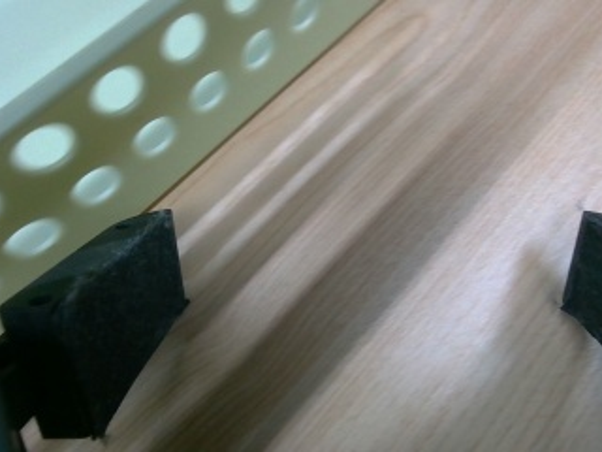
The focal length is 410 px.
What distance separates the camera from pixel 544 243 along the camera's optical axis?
0.096 meters

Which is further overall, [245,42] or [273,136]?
[273,136]

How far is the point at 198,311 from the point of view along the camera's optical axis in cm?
9.8

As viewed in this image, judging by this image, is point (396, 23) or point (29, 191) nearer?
point (29, 191)

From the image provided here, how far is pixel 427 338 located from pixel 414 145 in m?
0.050

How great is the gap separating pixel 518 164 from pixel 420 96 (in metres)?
0.032

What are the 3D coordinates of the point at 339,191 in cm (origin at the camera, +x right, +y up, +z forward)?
(1.0, 0.9, 10.5)

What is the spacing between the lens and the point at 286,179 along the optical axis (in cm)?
10.7

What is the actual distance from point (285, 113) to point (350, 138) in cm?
2.0

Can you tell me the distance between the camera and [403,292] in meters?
0.095

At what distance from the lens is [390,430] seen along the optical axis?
0.283 feet

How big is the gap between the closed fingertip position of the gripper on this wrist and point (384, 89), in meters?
0.046

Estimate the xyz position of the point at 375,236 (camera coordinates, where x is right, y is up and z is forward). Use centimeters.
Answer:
(1.9, -0.3, 10.0)

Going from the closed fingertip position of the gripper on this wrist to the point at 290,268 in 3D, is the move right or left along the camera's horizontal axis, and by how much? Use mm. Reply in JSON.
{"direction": "left", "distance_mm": 23}

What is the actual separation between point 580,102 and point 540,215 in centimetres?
3.8

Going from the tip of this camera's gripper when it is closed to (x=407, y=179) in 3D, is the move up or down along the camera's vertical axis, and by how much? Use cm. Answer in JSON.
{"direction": "up", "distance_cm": 2.0}

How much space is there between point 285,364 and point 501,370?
0.049 m

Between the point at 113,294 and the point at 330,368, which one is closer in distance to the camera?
the point at 113,294

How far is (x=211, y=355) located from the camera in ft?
0.311

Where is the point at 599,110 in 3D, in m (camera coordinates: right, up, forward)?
(0.083, 0.032, 0.106)

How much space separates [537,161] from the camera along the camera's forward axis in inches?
4.06

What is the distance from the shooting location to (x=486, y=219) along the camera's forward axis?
0.326ft

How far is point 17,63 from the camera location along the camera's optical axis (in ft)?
0.414

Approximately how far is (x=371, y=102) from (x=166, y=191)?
60mm

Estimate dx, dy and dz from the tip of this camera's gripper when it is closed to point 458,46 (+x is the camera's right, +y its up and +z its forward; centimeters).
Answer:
(2.6, 6.1, 0.4)

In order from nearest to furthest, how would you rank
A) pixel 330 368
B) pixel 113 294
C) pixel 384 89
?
pixel 113 294 < pixel 330 368 < pixel 384 89

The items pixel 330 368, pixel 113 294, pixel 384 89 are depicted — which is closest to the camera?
pixel 113 294
